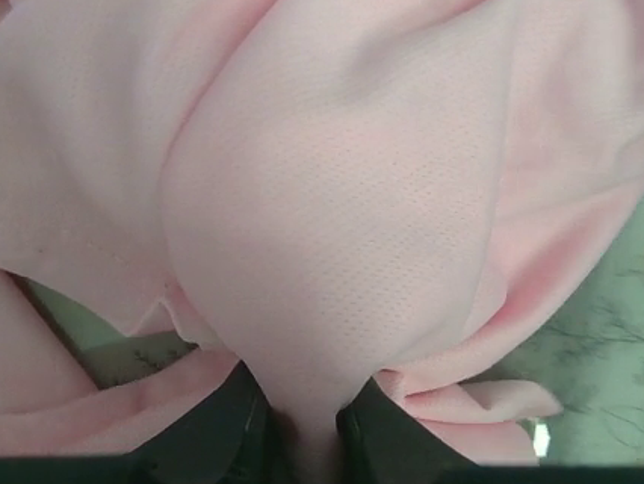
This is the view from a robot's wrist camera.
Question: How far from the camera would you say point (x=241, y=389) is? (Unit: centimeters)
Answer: ~10.5 cm

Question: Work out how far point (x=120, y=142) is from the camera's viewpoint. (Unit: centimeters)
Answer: ~13.4 cm

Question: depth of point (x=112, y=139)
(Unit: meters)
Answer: ~0.134 m

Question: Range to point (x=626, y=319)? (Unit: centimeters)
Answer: ~19.9 cm

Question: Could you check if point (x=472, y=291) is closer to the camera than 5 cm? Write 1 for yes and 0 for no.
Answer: 0

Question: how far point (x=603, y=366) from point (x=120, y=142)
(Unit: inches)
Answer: ~6.7 in

